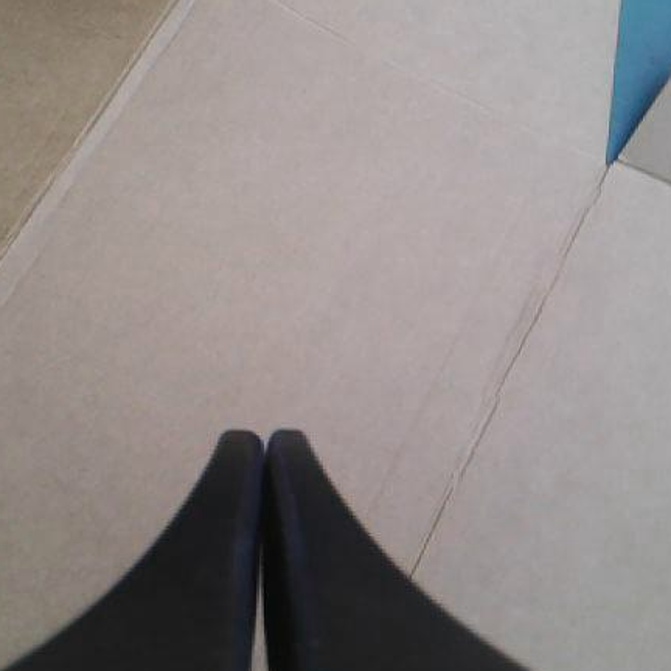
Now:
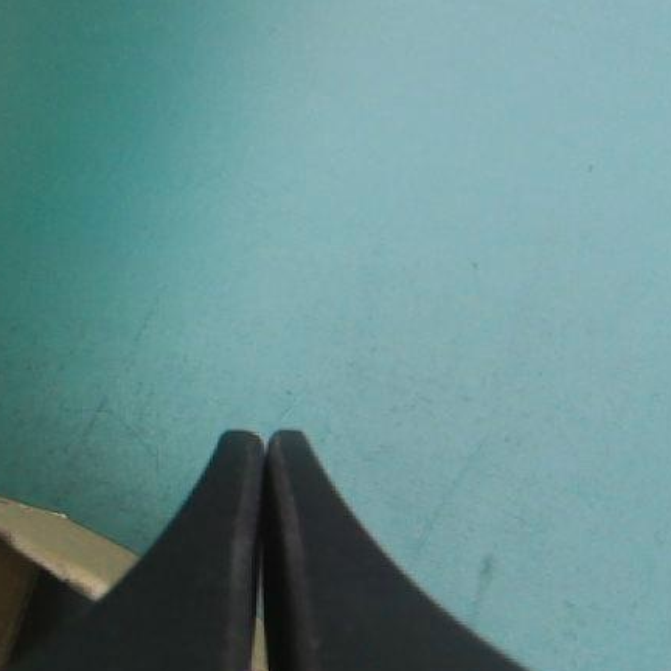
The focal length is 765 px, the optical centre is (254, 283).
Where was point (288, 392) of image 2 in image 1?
[429, 45]
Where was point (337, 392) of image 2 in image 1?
[489, 48]
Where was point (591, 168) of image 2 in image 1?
out of view
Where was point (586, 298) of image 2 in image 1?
out of view
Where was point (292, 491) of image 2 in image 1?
on the gripper
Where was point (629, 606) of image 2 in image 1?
out of view
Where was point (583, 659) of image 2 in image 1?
out of view
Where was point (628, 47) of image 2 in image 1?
out of view
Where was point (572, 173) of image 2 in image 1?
out of view
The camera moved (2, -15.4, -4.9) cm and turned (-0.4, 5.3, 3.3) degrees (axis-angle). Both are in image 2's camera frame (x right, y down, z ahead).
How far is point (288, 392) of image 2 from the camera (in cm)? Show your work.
In image 1: (429, 45)
Lens distortion: small
With the camera's turn undone = (429, 45) rotated by (0.4, -5.3, -3.3) degrees = (342, 35)
Parallax in y = 35 - 392 = -357 px
Pixels from centre = 35 - 283 = -248 px
Depth = (focal length · move down - pixels from centre · move ahead) / parallax = (765 · (-15.4) - (-248) · (-4.9)) / (-357) = (-11781 - 1215.2) / (-357) = -12996.2 / (-357) = 36.4 cm
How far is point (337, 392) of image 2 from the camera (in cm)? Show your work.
In image 1: (489, 48)
Lens distortion: small
With the camera's turn undone = (489, 48) rotated by (0.4, -5.3, -3.3) degrees = (400, 37)
Parallax in y = 37 - 392 = -355 px
Pixels from centre = 37 - 283 = -246 px
Depth = (focal length · move down - pixels from centre · move ahead) / parallax = (765 · (-15.4) - (-246) · (-4.9)) / (-355) = (-11781 - 1205.4) / (-355) = -12986.4 / (-355) = 36.6 cm
